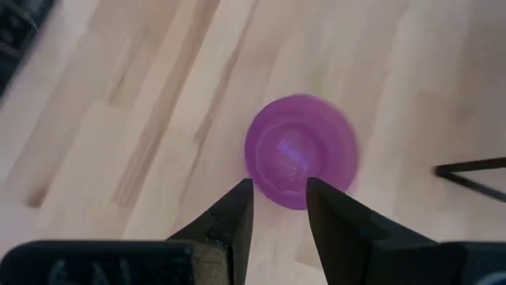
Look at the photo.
Say whether the arm needs to shift left or right to align with the purple bowl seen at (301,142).
Right
By how much should the gripper move forward to bring its tips level with the purple bowl?
7.6 inches
